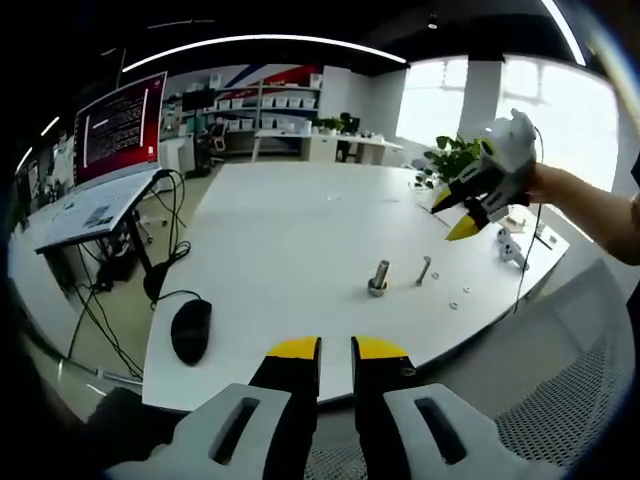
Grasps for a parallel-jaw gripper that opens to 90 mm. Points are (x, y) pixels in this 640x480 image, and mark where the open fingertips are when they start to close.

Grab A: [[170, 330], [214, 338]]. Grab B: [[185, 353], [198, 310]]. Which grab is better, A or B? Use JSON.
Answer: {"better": "A", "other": "too_narrow"}

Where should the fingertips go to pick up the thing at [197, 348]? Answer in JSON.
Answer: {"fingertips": [[169, 329], [217, 327]]}

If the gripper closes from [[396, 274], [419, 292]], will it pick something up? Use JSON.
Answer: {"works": false, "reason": "misses"}

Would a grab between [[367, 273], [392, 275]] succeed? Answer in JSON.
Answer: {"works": true}

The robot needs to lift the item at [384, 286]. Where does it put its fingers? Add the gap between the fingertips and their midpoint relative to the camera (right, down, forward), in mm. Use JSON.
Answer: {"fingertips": [[365, 274], [395, 280]], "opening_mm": 56, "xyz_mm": [87, 62, 368]}

